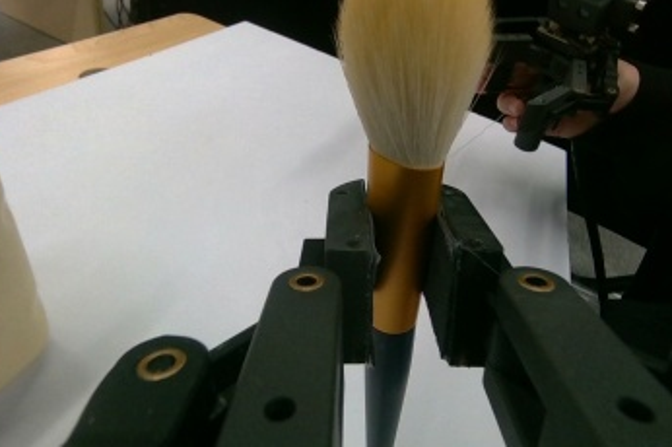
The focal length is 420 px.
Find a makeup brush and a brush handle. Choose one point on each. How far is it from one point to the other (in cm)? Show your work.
Makeup brush: at (416, 24), depth ≈ 6.8 cm
Brush handle: at (387, 374), depth ≈ 12.1 cm
Difference across the image ≈ 7.7 cm
Depth difference = 12.1 - 6.8 = 5.3 cm
Total distance = √(difference across the image² + depth difference²) = √(7.7² + 5.3²) = 9.3 cm
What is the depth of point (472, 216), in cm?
9.4
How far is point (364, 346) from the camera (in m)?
0.082
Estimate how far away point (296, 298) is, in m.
0.071
